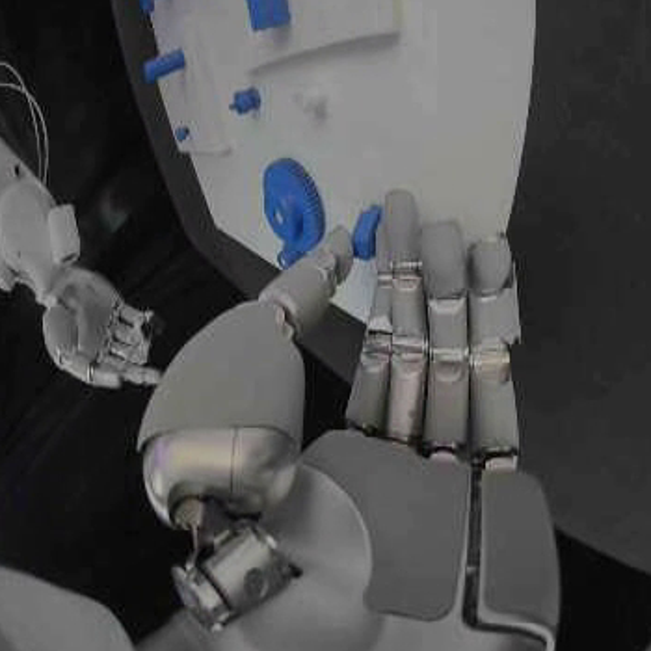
* **deeper of the small blue peg at <369, 231> and pixel <564, 244>:** the small blue peg at <369, 231>
* **pixel <484, 136> depth from viewpoint:** 7.7 cm
* **pixel <356, 168> observed depth:** 13.1 cm
* **pixel <467, 56> depth from viewpoint:** 6.3 cm
* **pixel <300, 231> distance to camera:** 18.2 cm
* **farther from lens, pixel <201, 36> or pixel <382, 67>:** pixel <201, 36>
